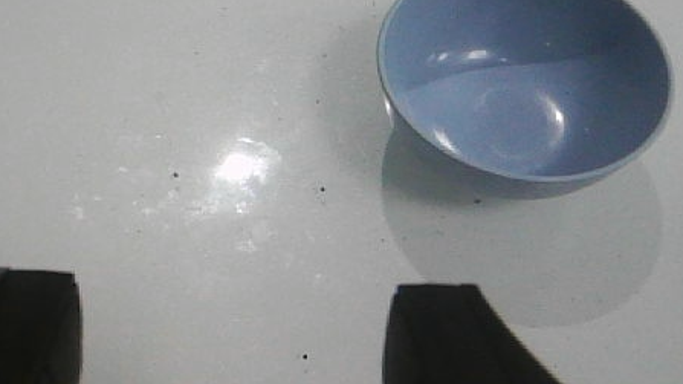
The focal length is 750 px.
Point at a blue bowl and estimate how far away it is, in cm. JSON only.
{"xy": [524, 72], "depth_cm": 40.9}
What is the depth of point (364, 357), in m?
0.339
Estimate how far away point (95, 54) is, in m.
0.440
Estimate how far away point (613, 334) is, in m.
0.339
